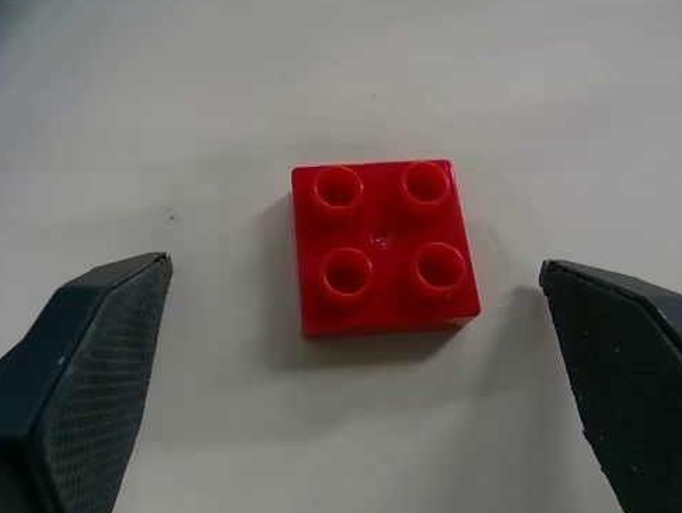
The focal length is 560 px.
Question: camera to the surface at <434, 445> distance pls
In meters, please. Round it.
Answer: 0.10

Question: depth from camera for the surface at <150, 290>
In meters, please. Round it.
Answer: 0.09

Question: distance the surface at <317, 245> and the surface at <150, 290>
In meters, please. Round it.
Answer: 0.03

Question: Tell me how far into the scene the surface at <353, 324> sits, measured from the camera. In meters, please. Round it.
Answer: 0.10

